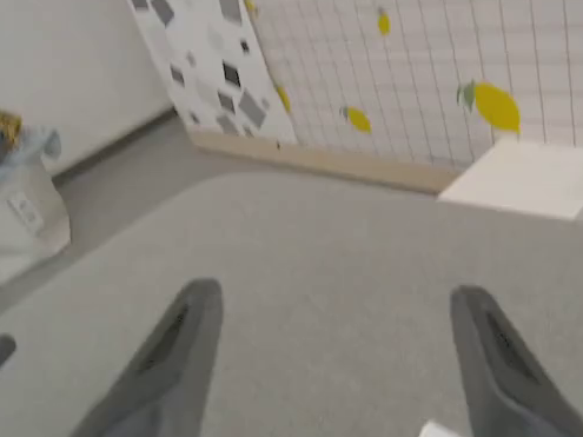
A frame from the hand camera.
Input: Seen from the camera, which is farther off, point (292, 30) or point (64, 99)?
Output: point (64, 99)
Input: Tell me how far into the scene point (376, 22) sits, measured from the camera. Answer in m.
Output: approximately 1.03m
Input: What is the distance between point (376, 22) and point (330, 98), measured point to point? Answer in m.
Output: approximately 0.23m
